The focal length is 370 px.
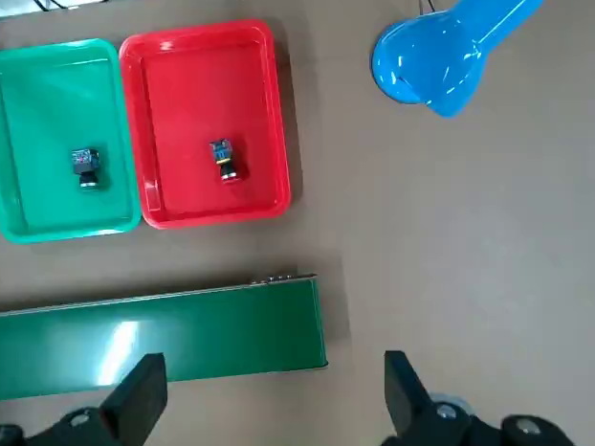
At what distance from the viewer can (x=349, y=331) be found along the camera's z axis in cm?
68.4

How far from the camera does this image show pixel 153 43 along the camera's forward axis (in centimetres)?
62.8

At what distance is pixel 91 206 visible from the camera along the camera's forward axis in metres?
0.68

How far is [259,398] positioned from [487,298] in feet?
1.52

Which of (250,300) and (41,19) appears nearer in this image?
(250,300)

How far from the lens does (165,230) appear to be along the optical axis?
2.231 feet

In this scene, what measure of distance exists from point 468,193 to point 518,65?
0.23 metres

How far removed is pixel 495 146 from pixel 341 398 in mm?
538

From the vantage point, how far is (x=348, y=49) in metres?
0.64

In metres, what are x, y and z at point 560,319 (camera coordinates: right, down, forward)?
(0.480, 0.176, 0.670)

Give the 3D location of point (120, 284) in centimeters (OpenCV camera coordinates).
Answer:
(-33.3, 11.6, 69.2)

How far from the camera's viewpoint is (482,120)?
643mm

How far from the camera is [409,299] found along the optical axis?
0.68 metres

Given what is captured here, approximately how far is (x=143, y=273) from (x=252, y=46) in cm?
45.3

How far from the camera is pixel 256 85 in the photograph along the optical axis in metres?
0.65

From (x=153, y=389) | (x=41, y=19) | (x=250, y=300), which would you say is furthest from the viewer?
(x=41, y=19)

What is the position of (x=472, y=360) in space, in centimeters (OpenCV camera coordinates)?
(32.4, 25.5, 68.2)

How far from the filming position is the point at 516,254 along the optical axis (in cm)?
66.2

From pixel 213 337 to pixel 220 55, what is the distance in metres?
0.48

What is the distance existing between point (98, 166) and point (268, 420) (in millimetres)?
571

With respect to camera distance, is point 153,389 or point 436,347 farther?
point 436,347

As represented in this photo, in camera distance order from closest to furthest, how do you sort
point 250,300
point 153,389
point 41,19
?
point 153,389 < point 250,300 < point 41,19

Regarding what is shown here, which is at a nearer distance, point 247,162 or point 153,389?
point 153,389
